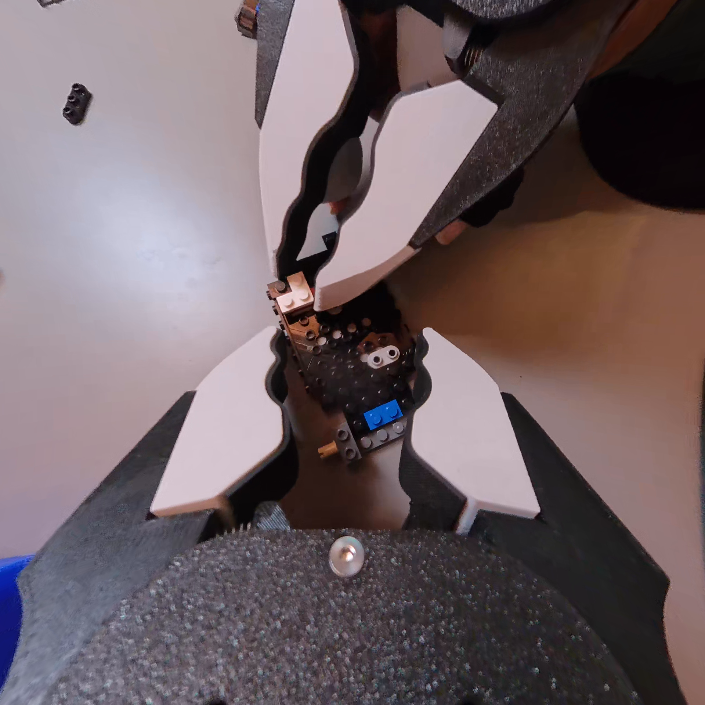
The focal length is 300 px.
### i need the depth for the brick model seen at 343,366
(Unit: mm)
139 mm

### For this image, determine the depth of the grey table seen at 133,228. (Unit: mm)
155 mm

### How far does the small black plate seen at 76,103 sit from the brick model seen at 343,366? (Unit: mm)
211 mm

### quick check: pixel 482,102 or the small black plate seen at 76,103 closer to cam?
pixel 482,102

### Compared to pixel 509,510, how much farther from the lens is pixel 569,226? (Unit: mm)
104 mm

### which one is more distant pixel 640,642 or pixel 198,445
pixel 198,445

### which one closer to camera, pixel 493,101 or pixel 650,128?
pixel 493,101

